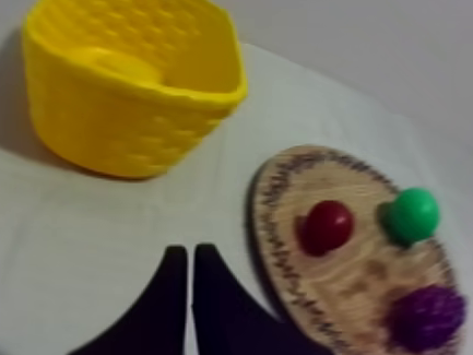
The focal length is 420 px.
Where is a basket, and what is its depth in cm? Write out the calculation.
Position in the image: (114, 132)
Edge pixels: (25, 76), (245, 76)
Size in pixels = 245 - 25 = 220 px
Real size ≈ 18.4 cm
Distance = focal length × real size / size in pixels = 420 × 18.4 / 220 = 35.1 cm
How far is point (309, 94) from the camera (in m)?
0.67
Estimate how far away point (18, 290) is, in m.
0.27
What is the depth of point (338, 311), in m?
0.37
